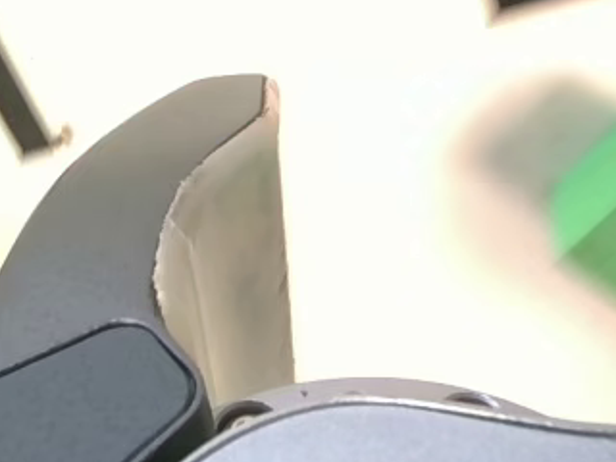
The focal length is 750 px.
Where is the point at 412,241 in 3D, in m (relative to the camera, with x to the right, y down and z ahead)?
(0.039, 0.003, 0.285)

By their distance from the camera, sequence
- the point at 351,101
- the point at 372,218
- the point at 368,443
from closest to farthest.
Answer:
1. the point at 368,443
2. the point at 351,101
3. the point at 372,218

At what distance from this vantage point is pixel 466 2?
9.16 inches

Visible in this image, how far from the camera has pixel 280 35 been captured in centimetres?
24.9

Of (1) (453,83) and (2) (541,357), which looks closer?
(1) (453,83)

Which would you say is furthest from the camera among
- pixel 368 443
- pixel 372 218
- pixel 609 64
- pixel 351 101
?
pixel 372 218

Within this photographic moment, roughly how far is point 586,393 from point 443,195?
0.106m

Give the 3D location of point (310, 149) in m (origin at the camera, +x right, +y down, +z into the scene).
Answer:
(0.001, -0.030, 0.271)

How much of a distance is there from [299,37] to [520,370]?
0.525 ft

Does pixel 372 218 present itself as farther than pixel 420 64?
Yes

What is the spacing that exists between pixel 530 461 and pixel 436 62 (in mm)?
203

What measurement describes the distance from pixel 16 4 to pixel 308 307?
0.532 feet

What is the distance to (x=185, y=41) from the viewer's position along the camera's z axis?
0.257 meters

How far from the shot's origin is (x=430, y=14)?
0.777ft

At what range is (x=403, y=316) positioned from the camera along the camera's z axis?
0.999ft

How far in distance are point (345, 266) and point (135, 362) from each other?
228 millimetres

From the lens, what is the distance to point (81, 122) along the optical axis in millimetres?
283

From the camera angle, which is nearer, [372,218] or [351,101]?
[351,101]

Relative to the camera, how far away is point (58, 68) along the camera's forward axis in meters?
0.272

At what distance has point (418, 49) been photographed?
0.244 meters

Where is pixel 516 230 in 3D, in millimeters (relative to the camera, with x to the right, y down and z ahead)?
(75, -1, 274)

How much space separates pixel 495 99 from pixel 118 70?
0.134 metres

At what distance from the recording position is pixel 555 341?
0.979 ft
